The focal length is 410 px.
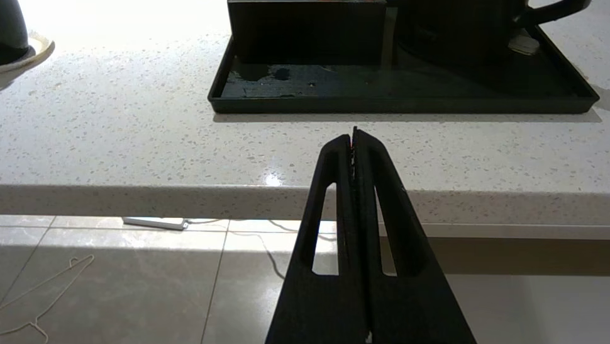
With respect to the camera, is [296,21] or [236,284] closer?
[296,21]

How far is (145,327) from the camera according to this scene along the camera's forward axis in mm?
1106

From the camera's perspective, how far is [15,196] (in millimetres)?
317

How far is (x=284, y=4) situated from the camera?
1.278ft

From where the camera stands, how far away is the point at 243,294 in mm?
1154

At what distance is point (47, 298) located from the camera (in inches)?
46.20

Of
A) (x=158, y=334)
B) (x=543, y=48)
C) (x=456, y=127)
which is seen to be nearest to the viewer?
(x=456, y=127)

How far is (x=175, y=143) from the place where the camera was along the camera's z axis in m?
0.341

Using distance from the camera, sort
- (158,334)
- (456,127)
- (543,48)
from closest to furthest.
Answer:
(456,127), (543,48), (158,334)

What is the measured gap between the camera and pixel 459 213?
307 millimetres

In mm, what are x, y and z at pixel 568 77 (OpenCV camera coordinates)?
(254, -91, 377)

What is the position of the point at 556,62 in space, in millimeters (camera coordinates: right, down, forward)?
(253, -110, 393)

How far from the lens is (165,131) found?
353mm

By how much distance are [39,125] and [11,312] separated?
3.502ft

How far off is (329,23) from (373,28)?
0.044 meters

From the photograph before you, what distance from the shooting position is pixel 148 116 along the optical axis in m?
0.369

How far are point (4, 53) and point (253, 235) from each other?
2.994 ft

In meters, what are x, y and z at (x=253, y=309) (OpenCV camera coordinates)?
(-0.143, 0.379, 1.128)

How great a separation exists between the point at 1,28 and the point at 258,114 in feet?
0.989

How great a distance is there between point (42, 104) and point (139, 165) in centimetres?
15.2

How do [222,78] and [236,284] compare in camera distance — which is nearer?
[222,78]

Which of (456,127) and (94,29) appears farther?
(94,29)

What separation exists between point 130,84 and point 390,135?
26.3cm
